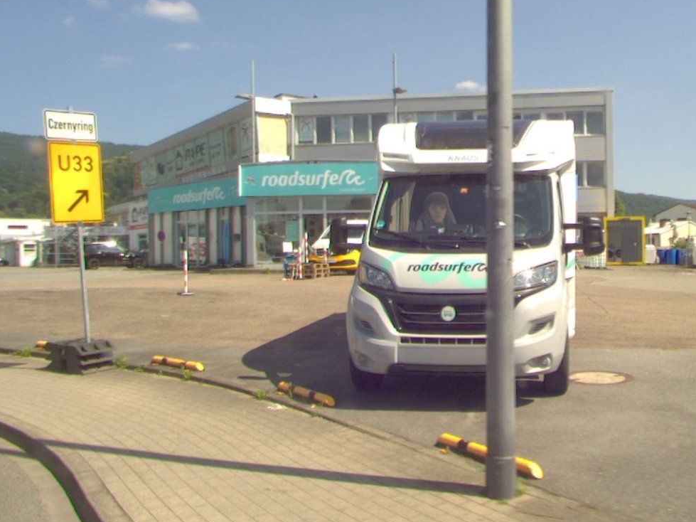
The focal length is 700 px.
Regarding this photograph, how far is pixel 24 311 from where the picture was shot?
1413 cm

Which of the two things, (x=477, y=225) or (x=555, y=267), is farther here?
(x=477, y=225)

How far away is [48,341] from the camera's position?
1037 cm

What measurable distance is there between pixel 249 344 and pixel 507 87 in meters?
7.04

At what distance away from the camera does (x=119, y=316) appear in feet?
43.8

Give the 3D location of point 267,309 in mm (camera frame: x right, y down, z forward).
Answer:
(-1489, 895, 13986)

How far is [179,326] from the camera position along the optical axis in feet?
39.5

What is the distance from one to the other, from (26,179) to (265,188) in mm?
22884

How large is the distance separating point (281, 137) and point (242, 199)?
15.9m

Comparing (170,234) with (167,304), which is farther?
(170,234)

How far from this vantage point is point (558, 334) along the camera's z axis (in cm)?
576

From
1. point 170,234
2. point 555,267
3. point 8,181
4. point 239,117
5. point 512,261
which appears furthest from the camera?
point 239,117

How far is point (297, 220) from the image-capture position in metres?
31.2

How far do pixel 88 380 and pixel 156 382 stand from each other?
871 mm

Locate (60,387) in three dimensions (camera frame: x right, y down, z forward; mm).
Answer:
(-2980, 1284, 8031)

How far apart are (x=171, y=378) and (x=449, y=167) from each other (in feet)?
12.4

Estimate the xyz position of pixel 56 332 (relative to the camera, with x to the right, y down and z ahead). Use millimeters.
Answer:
(-4401, 1050, 11700)

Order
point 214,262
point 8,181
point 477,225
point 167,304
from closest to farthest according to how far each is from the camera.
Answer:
point 8,181
point 477,225
point 167,304
point 214,262

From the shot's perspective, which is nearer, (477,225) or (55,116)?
(55,116)

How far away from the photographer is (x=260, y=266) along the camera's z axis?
31.7 metres

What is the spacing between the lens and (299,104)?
162ft

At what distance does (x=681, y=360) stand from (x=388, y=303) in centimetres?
396

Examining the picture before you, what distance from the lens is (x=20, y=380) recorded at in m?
8.56
